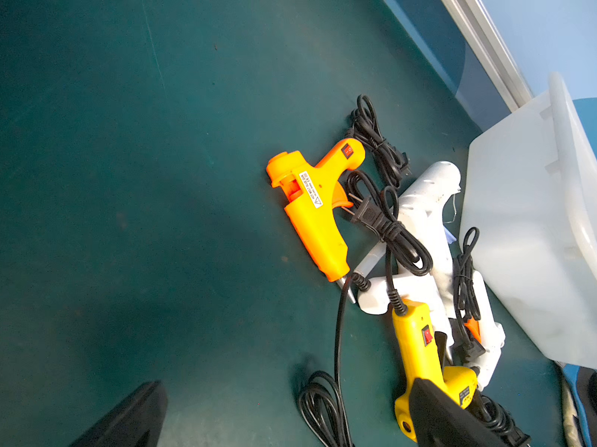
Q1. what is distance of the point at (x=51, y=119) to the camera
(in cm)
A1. 12.6 cm

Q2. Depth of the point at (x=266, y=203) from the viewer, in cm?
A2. 18.6 cm

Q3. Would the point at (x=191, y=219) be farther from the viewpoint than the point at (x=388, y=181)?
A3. no

